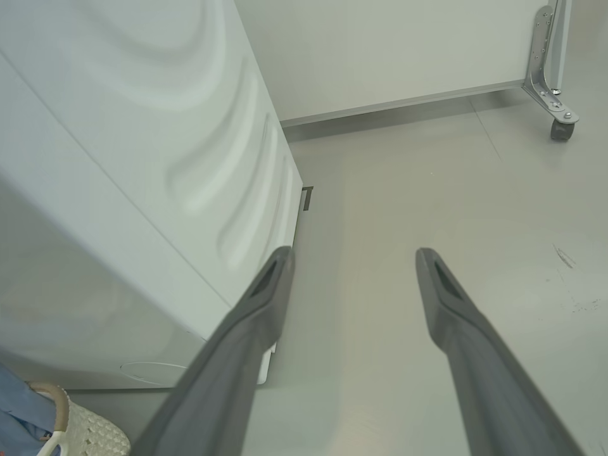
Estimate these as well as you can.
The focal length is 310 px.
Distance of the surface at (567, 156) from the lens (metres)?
From where the picture was taken, the surface at (567, 156) is about 0.554 m away.

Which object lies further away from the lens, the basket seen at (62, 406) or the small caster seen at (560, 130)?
Of the pair the basket seen at (62, 406) and the small caster seen at (560, 130), the one farther out is the small caster.

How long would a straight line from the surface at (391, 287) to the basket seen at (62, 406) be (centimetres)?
The surface at (391, 287) and the basket seen at (62, 406) are 42.3 cm apart.

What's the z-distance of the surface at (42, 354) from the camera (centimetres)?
The surface at (42, 354) sits 36.5 cm from the camera.

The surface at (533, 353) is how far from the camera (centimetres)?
The camera is separated from the surface at (533, 353) by 35.5 cm.

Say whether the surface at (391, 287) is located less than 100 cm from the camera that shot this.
Yep.

